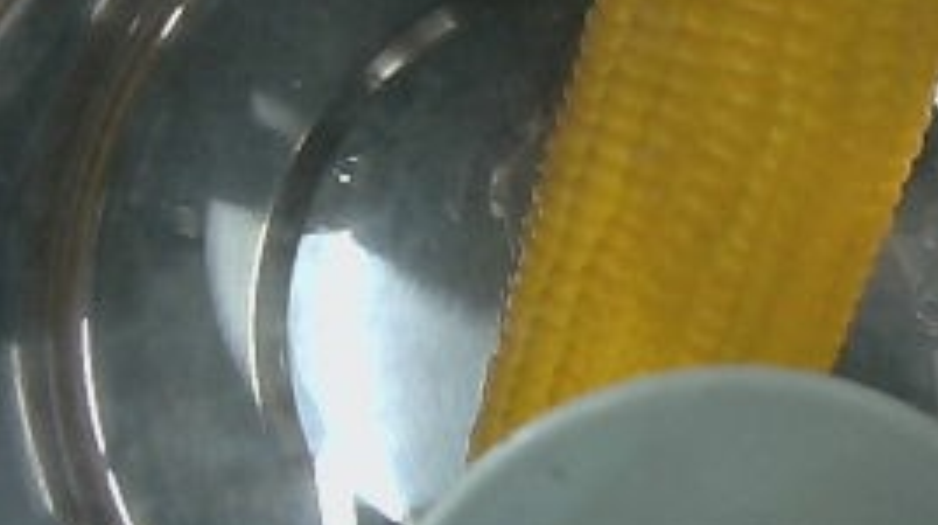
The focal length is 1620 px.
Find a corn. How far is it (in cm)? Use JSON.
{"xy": [775, 22], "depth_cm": 21.2}
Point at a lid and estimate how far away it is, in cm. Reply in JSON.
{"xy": [61, 250], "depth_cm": 22.8}
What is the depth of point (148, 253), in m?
0.24
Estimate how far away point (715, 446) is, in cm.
14.6
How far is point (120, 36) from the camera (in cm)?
21.0
